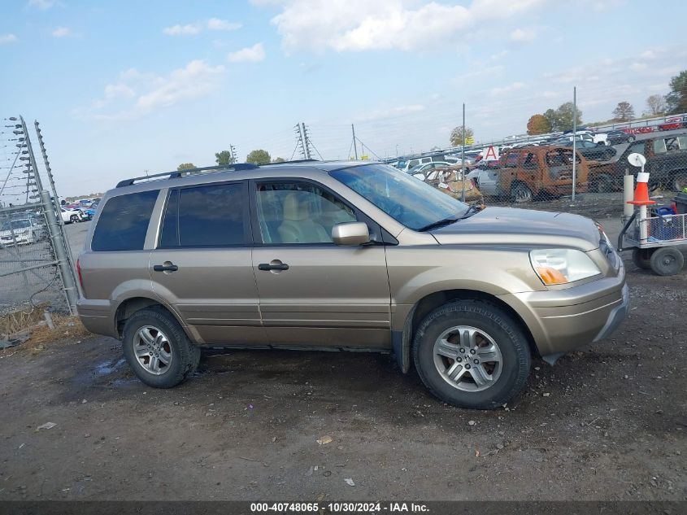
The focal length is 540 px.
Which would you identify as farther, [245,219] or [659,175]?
[659,175]

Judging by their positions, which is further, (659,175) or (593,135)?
(593,135)

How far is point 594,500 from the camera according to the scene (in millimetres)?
2764

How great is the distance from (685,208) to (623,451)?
15.3 feet

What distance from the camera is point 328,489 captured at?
10.3 feet

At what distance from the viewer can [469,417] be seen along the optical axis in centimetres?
378

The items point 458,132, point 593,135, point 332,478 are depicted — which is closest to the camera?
point 332,478

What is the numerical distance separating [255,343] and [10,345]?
188 inches

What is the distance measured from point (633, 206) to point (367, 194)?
462 cm

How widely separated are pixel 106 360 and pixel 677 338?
5.90 m

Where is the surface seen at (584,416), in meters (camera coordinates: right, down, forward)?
(1.62, 1.07, 3.61)

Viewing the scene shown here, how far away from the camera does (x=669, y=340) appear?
4656 mm

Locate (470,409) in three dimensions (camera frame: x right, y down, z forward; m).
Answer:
(0.92, 1.10, 3.88)

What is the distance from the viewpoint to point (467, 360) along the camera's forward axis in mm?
3801

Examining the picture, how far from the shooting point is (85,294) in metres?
5.23

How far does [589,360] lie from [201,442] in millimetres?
3153

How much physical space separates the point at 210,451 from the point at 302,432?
0.66 m

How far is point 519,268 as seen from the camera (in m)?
3.58

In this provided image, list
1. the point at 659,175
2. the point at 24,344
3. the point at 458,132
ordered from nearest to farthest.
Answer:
the point at 24,344
the point at 659,175
the point at 458,132

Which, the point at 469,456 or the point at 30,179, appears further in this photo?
the point at 30,179

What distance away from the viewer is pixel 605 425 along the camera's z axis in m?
3.46

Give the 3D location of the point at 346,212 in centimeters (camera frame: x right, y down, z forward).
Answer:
(3, -34, 414)

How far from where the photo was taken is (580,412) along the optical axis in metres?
3.67
